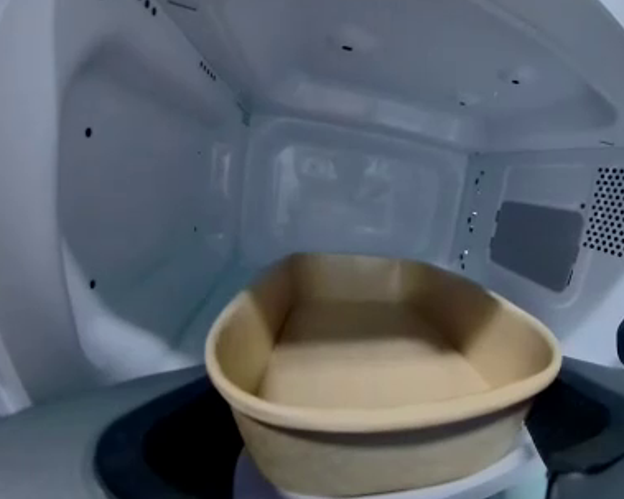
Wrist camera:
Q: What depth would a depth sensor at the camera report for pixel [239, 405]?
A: ~6.7 centimeters
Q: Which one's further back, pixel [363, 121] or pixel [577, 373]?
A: Pixel [363, 121]
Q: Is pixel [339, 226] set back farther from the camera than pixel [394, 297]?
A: Yes
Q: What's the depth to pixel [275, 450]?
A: ~7.0 centimeters
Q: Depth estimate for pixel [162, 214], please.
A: ~16.1 centimeters
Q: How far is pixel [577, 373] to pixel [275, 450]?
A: ~11.1 centimeters
